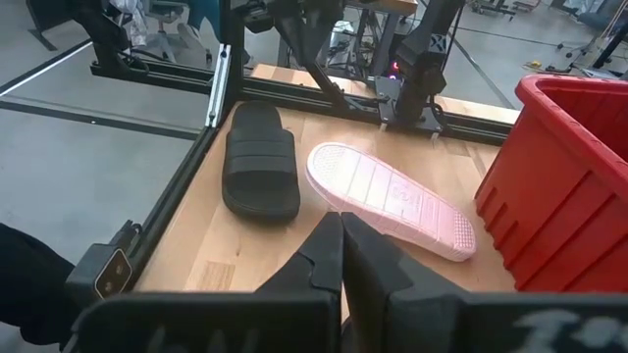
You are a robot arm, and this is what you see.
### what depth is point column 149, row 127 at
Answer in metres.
2.031 metres

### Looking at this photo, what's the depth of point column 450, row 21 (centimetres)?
54.5 centimetres

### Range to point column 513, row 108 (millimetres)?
2952 millimetres

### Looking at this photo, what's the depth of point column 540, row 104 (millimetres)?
357 millimetres

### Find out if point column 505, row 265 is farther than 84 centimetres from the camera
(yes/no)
No

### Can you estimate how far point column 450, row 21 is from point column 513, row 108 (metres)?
2.927 metres

